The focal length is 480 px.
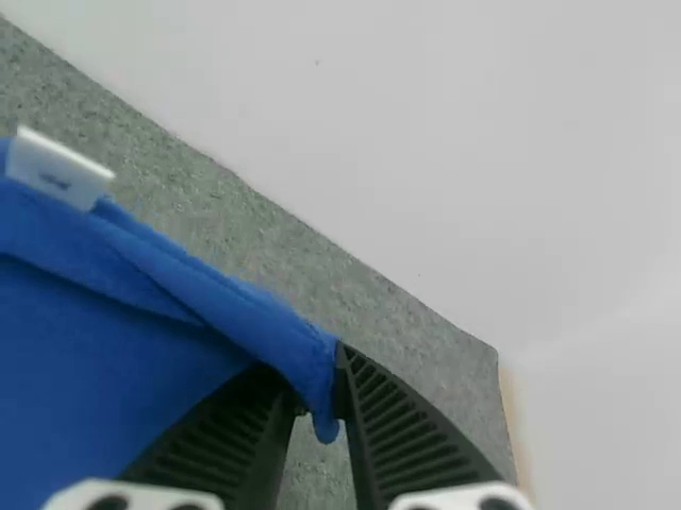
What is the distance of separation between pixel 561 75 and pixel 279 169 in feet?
0.813

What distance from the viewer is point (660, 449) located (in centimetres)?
41.9

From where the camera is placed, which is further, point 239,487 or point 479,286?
point 479,286

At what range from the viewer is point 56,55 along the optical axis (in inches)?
13.92

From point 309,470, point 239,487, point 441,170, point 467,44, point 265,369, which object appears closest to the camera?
point 239,487

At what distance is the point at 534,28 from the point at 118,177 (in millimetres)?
318

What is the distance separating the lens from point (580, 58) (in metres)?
0.363

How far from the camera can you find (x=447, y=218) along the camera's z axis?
1.549 ft

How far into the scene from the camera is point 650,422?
1.425 feet

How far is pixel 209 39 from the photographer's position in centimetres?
37.8

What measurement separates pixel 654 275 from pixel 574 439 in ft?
0.595

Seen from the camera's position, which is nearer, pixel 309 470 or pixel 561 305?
pixel 309 470

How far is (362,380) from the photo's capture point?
4.44 inches

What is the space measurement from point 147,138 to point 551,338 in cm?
46.1

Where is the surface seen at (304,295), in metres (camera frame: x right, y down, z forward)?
(-0.038, 0.034, 0.401)

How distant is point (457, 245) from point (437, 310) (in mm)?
97

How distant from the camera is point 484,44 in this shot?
1.191 feet

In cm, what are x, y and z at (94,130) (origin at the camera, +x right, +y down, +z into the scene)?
(-18.2, -9.0, 34.3)

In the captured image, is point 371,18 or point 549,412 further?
point 549,412

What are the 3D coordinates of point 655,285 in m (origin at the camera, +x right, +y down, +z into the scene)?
(0.303, 0.029, 0.477)

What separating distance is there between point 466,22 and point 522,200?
0.171 meters

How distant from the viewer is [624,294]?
1.629 ft

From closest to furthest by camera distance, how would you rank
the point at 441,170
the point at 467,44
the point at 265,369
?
the point at 265,369 → the point at 467,44 → the point at 441,170
